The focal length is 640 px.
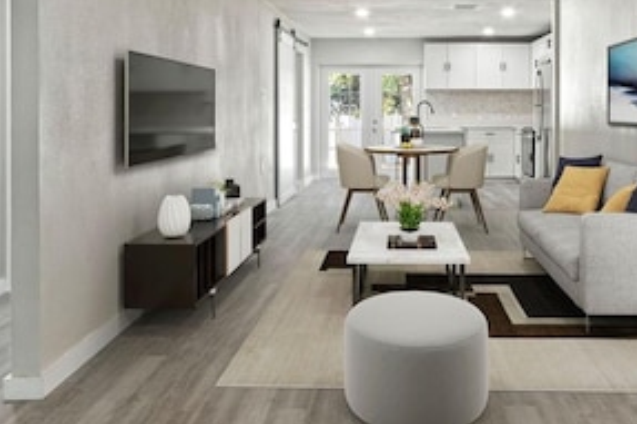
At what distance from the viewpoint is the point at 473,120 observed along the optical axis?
10.6m

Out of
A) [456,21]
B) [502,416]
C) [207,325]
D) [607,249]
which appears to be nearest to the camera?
[502,416]

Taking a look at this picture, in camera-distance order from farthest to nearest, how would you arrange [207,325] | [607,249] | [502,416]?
[207,325] → [607,249] → [502,416]

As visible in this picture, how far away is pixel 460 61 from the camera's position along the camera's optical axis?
10286 millimetres

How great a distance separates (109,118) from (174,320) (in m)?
1.28

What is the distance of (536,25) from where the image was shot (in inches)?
340

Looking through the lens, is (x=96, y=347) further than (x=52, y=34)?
Yes

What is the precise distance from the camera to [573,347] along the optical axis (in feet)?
11.2

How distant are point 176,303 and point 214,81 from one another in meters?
2.17

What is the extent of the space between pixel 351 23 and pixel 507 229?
3.92 meters

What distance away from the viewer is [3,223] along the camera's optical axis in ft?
16.2

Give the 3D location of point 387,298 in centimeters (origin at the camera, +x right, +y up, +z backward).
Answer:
(34, -39, -301)

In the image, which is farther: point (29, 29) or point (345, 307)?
point (345, 307)

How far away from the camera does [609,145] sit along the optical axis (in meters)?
5.19

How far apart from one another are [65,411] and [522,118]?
357 inches

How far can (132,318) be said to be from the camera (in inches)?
164

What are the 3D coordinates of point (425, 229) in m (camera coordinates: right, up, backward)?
(0.79, -0.12, -4.59)

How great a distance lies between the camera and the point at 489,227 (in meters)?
6.77

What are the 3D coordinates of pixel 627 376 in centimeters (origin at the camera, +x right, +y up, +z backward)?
(151, -79, -302)

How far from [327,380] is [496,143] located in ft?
27.0

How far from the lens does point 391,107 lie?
35.2ft

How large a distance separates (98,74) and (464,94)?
26.2 feet
